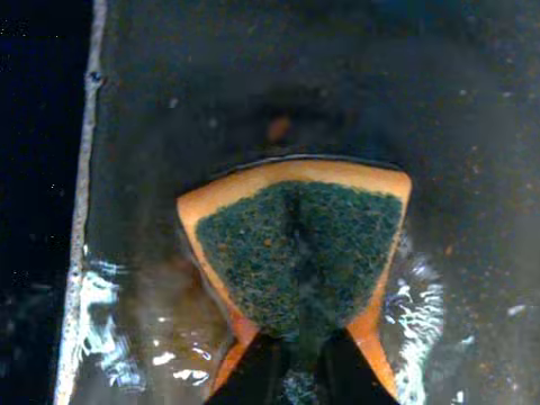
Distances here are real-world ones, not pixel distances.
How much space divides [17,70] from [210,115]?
50mm

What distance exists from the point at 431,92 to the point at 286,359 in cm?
7.8

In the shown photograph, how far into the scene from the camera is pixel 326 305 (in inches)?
3.23

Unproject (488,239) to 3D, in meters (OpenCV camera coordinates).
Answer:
(0.065, 0.011, 0.103)

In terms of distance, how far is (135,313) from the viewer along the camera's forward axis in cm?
11.0

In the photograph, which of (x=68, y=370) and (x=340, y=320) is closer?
(x=340, y=320)

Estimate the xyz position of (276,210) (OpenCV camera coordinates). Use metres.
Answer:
(0.002, 0.002, 0.084)

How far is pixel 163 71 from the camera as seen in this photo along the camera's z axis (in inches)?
3.88

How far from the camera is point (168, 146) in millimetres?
102

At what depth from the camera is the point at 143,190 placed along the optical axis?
0.104 meters

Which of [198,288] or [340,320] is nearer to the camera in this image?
[340,320]

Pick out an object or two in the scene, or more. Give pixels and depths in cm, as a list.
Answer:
- orange sponge (299,243): 8.3 cm

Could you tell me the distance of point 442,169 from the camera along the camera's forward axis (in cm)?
10.0

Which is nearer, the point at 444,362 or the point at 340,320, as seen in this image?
the point at 340,320

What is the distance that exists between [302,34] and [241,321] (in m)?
0.074

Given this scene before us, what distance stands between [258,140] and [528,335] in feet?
0.341

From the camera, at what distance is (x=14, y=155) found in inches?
4.06

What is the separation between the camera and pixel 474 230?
4.04 inches
